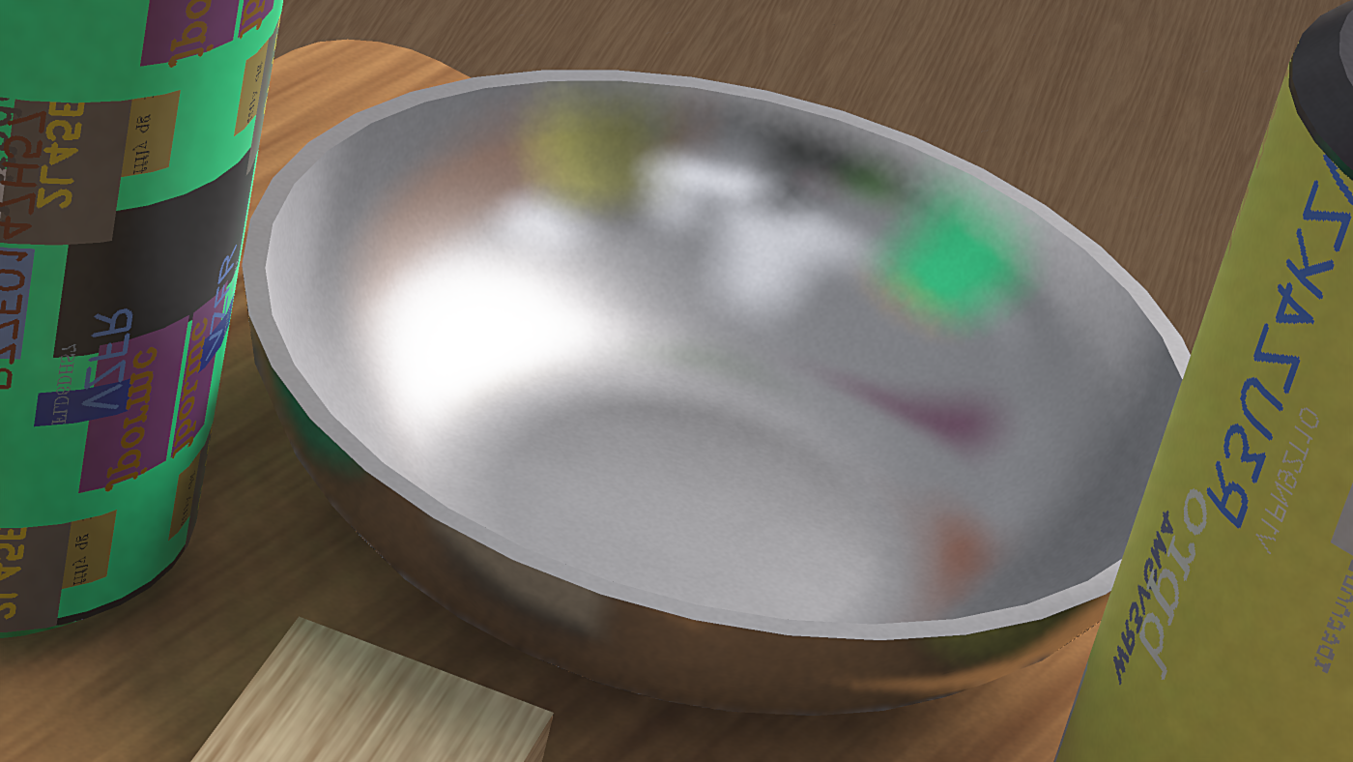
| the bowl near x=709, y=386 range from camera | 0.54 m. |
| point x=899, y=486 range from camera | 0.53 m. |
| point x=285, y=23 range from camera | 2.12 m. |
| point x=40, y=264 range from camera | 0.43 m. |
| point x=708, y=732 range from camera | 0.48 m. |
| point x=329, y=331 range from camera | 0.51 m. |
